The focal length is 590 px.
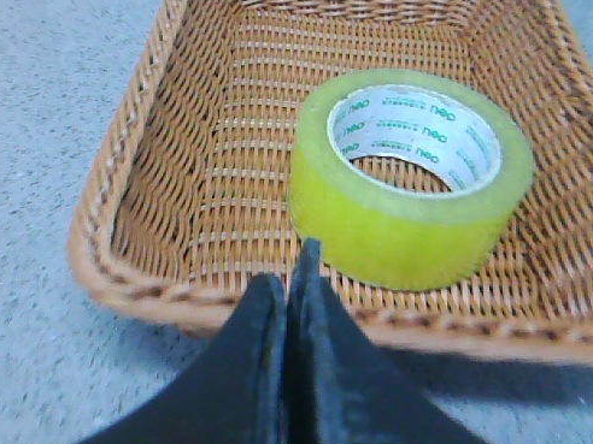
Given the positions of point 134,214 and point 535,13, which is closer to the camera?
point 134,214

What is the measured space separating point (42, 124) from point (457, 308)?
254 mm

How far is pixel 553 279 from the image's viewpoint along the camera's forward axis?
0.28m

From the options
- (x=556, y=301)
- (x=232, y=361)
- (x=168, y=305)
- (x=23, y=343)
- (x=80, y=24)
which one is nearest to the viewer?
(x=232, y=361)

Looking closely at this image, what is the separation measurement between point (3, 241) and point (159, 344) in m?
0.10

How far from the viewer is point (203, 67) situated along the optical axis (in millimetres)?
344

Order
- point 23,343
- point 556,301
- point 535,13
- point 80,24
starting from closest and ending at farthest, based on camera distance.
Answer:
point 23,343, point 556,301, point 535,13, point 80,24

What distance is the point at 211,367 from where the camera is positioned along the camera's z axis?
83mm

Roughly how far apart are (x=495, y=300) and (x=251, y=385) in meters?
0.23

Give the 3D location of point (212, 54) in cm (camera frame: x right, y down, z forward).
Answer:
(-5.2, -10.5, 36.4)

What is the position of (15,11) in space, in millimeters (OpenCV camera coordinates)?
(-203, -152, 421)

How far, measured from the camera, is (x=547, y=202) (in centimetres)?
30.8

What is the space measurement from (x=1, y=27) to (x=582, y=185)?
1.254 feet

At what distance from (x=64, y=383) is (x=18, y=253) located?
75 mm

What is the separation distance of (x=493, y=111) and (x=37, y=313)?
0.23m

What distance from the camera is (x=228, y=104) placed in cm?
36.2

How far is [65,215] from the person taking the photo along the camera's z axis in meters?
0.30

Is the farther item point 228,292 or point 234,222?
point 234,222

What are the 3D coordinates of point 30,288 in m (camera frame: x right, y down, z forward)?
(-0.121, 0.030, 0.274)

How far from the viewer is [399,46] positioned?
16.75 inches

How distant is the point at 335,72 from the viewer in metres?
0.40

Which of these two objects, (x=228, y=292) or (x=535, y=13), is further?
(x=535, y=13)

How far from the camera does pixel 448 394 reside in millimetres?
260
